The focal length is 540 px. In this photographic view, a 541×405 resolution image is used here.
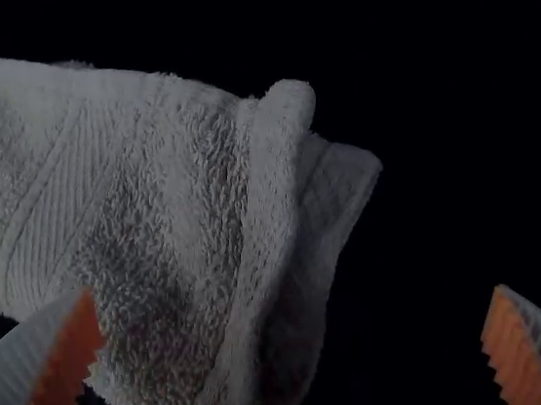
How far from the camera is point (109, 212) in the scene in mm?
170

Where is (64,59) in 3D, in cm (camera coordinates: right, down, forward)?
(-8.4, -5.9, 19.8)

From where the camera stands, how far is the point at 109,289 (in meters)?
0.16

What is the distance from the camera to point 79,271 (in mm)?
163

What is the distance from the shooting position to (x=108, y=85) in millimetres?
180

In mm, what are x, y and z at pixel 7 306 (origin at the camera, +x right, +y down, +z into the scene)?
(-96, 37, 170)

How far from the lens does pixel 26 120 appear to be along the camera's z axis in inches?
7.46

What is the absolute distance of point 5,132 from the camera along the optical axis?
189mm

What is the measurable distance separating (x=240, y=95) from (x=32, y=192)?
3.28 inches

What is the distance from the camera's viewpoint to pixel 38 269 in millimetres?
168

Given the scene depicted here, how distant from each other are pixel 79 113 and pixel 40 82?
1.09 inches

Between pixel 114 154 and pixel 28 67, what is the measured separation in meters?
0.06

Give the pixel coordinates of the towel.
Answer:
(161, 227)

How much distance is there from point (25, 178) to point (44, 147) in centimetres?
1.4

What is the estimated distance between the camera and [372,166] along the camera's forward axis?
0.15m
